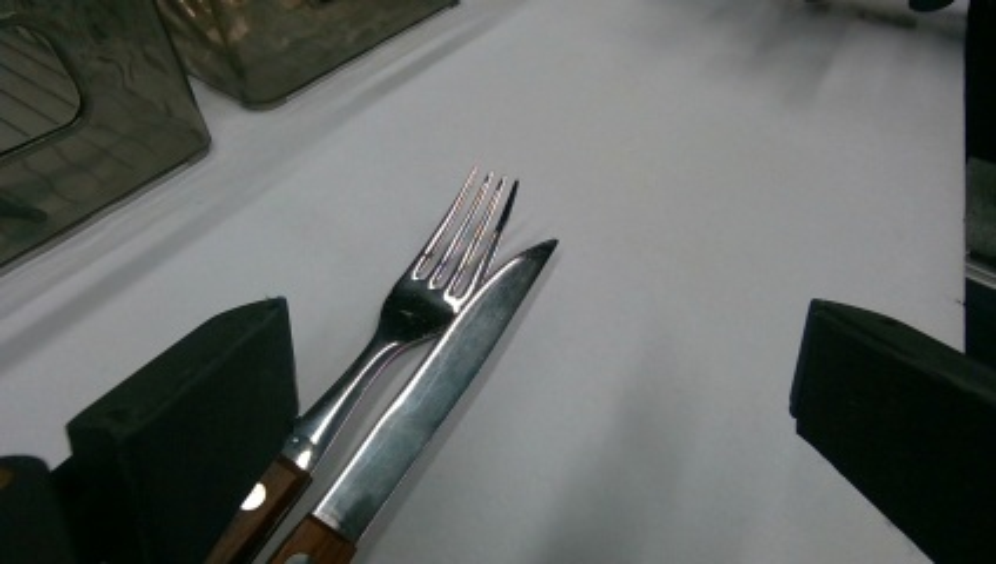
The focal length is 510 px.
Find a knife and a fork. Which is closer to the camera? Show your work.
Knife: at (351, 499), depth: about 11.8 cm
Fork: at (438, 285), depth: about 16.2 cm
Depths: 11.8 < 16.2
Answer: knife
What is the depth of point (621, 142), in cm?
22.1
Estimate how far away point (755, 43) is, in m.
0.293
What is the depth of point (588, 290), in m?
0.168
